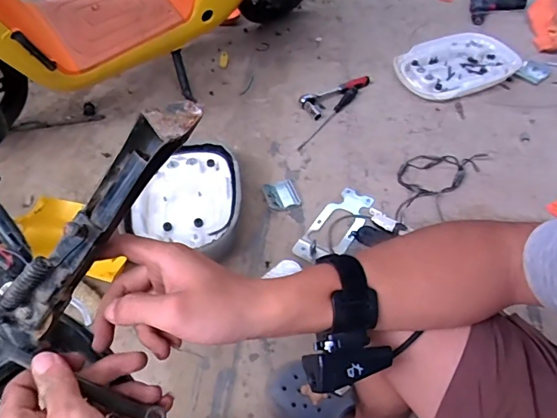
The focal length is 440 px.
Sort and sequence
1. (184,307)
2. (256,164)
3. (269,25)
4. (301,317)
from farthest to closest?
(269,25) → (256,164) → (301,317) → (184,307)

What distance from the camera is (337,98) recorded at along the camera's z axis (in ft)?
4.464

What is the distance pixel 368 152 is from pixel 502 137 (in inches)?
15.05

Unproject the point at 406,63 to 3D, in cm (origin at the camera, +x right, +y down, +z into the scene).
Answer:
(43.3, -49.0, 148.6)

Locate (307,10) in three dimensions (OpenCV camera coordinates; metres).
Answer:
(0.119, -0.817, 1.794)

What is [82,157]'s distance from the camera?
1.201 metres

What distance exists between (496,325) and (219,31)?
1510 mm

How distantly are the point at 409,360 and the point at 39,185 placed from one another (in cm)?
105.3

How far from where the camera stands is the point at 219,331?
29.8cm

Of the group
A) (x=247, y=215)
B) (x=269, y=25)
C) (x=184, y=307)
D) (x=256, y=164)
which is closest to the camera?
(x=184, y=307)

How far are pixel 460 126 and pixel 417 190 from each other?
1.044 ft

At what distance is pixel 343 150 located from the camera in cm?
122.0

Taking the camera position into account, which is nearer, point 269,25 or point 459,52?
point 459,52

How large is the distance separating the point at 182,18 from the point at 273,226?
0.686 m

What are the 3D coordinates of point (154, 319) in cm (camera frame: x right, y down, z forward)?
(-8.2, 7.3, 28.8)

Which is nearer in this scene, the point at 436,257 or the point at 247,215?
the point at 436,257

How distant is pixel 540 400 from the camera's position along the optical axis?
372 mm

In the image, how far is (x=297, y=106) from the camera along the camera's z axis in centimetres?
133.8

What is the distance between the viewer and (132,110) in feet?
4.350

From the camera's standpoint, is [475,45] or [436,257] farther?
[475,45]

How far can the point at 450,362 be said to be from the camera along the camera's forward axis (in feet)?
1.263

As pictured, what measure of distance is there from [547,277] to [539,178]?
0.965 m

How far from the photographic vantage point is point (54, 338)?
0.357 meters
